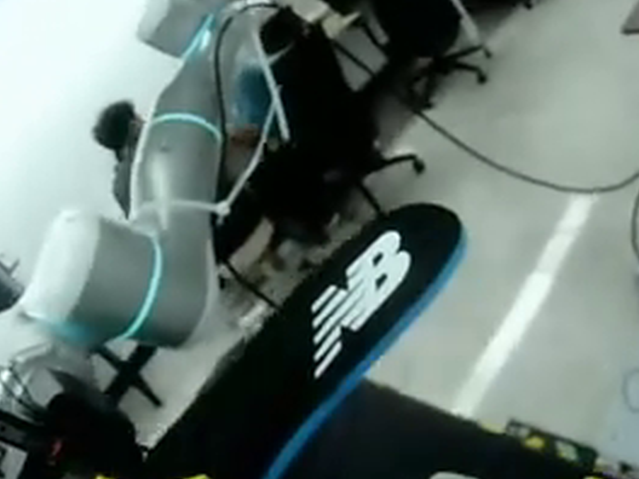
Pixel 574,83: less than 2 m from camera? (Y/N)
N
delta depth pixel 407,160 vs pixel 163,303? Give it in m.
2.20 m
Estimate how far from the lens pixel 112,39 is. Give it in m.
2.86 m
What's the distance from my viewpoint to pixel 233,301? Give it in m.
2.89 m
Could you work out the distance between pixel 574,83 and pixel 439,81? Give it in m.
1.18 m
